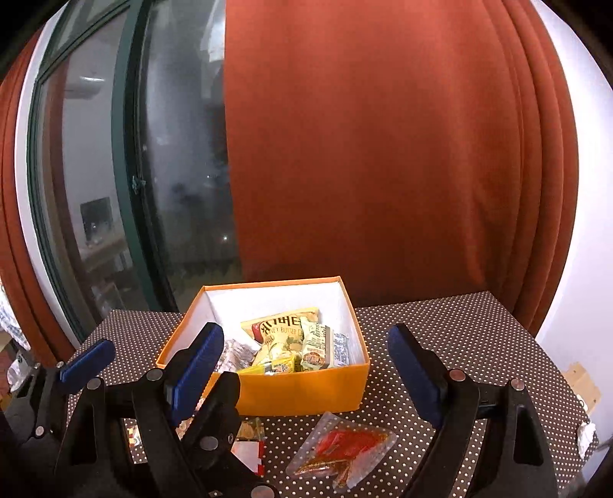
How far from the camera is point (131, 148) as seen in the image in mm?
530

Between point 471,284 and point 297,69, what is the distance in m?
0.671

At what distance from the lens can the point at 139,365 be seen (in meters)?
0.389

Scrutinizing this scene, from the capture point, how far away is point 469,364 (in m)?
0.346

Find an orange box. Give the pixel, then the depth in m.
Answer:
(307, 391), 0.277 m

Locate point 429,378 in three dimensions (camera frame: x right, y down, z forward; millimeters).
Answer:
(43, 41, 66)

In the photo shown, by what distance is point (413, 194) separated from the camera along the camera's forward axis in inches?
17.24

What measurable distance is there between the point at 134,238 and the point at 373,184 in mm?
722

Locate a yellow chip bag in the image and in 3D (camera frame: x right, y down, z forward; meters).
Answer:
(280, 330), at (-0.043, 0.114, 0.376)

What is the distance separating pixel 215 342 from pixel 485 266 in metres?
0.680

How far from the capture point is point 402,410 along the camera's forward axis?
0.968 feet

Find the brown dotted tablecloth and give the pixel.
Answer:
(460,337)

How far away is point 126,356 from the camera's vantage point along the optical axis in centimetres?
40.6

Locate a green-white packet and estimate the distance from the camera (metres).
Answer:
(316,345), 0.347 metres

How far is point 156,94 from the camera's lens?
1.603 feet

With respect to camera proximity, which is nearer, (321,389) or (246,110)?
(321,389)

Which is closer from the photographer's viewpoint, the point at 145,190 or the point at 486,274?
the point at 486,274

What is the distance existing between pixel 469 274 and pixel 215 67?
92.3 cm

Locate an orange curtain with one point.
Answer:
(383,153)

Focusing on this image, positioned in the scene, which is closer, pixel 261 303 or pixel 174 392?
pixel 174 392

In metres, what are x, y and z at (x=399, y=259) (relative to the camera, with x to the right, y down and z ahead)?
(0.212, -0.004, 0.509)

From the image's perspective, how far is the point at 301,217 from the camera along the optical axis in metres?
0.466
